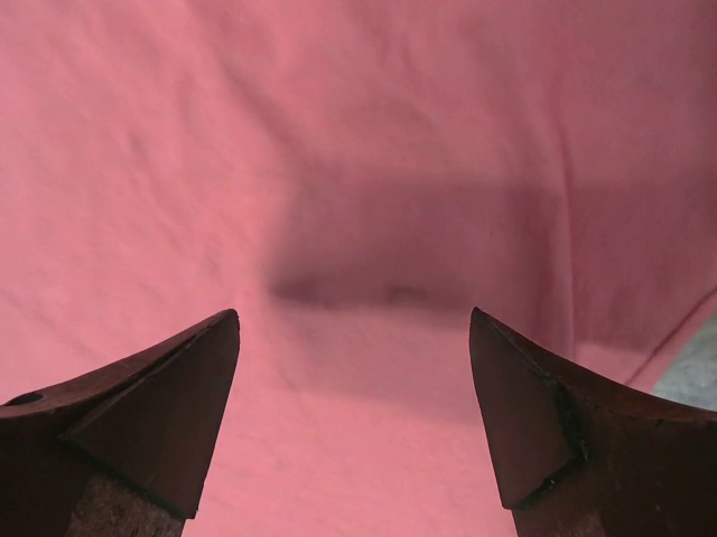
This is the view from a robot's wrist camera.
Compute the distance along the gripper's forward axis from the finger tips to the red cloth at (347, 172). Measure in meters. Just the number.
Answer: 0.032
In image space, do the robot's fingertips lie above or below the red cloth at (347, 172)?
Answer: below
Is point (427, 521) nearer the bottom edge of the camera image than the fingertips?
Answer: yes
